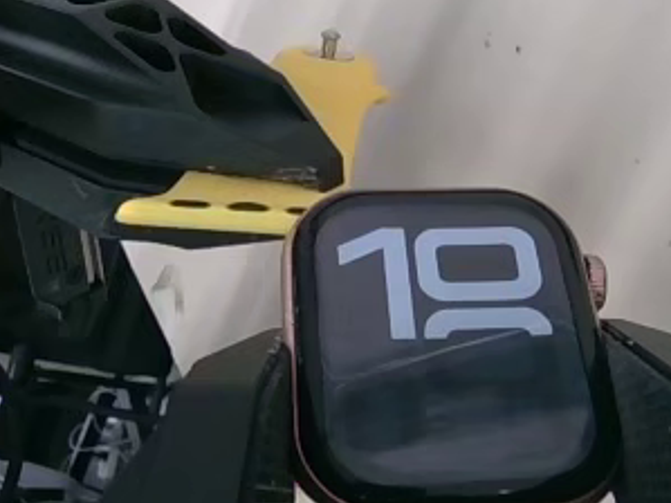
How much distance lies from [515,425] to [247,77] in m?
0.07

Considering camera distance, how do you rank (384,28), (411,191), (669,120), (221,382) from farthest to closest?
(384,28) → (669,120) → (411,191) → (221,382)

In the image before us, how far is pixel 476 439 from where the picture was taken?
0.293 feet

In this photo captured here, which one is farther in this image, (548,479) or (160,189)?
(160,189)

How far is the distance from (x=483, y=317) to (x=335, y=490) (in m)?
0.03

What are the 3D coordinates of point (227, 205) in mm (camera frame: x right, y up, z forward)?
(-15, 6, 126)

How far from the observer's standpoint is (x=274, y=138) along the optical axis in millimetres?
127

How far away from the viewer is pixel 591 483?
0.287 ft

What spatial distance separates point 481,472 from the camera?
88mm

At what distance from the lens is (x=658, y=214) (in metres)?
0.17

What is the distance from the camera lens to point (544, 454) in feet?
0.29

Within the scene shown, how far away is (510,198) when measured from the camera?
0.11 metres

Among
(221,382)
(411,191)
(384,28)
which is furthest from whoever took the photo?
(384,28)

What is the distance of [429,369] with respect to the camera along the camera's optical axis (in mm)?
93

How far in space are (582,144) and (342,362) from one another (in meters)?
0.12

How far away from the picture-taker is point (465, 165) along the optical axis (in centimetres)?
22.9

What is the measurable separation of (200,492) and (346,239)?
0.04 meters

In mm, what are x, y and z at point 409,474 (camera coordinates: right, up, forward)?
(7, -22, 88)

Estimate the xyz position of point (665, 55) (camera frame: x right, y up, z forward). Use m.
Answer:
(0.068, 0.040, 0.180)

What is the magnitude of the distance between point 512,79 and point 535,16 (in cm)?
1.7

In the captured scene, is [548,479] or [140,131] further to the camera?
[140,131]

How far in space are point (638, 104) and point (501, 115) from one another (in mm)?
44

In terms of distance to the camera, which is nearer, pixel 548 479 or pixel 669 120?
pixel 548 479
